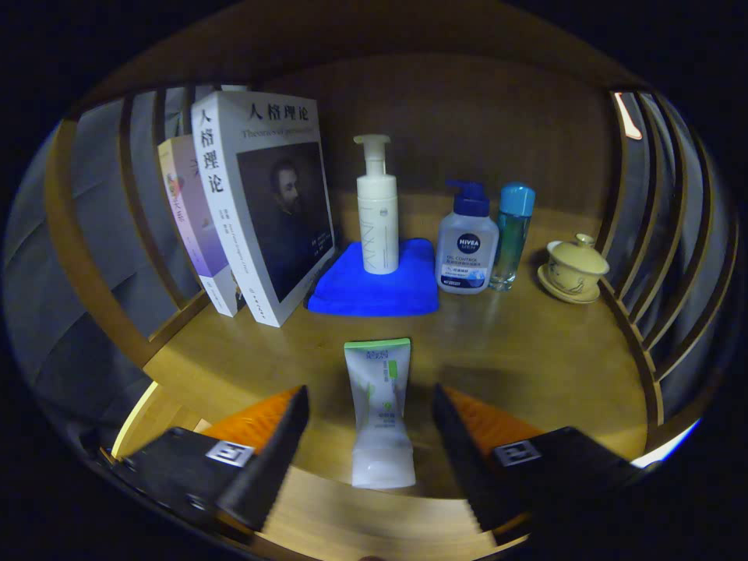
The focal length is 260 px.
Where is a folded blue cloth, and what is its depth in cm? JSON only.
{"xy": [377, 288], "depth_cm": 26.0}
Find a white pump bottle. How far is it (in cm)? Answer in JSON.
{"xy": [377, 206], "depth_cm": 24.9}
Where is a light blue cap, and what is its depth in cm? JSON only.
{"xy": [518, 199], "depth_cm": 20.5}
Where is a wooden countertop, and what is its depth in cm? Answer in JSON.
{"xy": [526, 366], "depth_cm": 18.5}
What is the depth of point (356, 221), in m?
0.367
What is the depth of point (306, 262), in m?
0.284
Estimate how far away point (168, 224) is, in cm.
52.7
